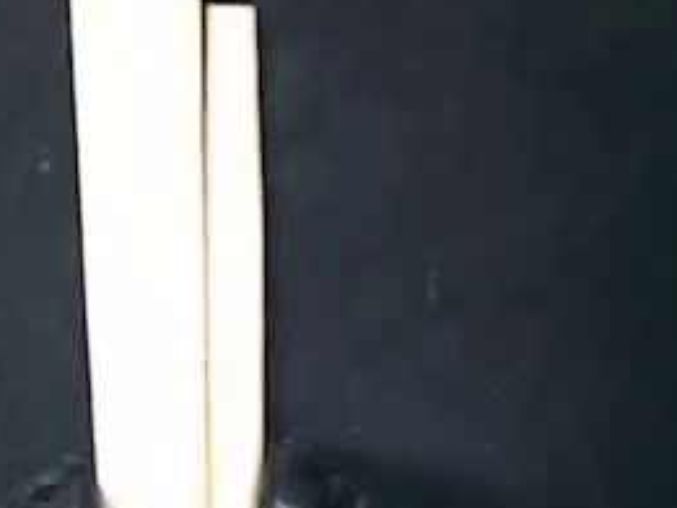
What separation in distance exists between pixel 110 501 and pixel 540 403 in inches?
1.82

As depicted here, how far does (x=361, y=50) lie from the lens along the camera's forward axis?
115 millimetres

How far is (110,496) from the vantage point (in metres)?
0.119

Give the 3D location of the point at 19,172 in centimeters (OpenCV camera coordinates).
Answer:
(-3.1, -0.8, 11.1)

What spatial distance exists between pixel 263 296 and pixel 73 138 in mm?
25

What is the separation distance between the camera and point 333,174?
117 mm

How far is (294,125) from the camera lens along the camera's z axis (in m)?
0.116

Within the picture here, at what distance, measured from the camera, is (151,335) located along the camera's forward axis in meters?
0.117

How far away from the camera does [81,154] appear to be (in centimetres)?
11.3

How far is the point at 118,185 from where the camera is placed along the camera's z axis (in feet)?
0.373

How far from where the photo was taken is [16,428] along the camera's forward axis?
0.117 meters

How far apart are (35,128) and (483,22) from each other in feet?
0.143

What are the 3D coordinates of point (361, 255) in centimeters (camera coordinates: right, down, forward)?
(0.2, 0.0, 11.9)

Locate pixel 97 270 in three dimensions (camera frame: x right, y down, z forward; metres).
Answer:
(-0.024, 0.002, 0.116)

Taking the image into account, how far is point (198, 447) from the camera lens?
0.389 ft

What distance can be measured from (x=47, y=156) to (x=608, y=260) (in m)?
0.057
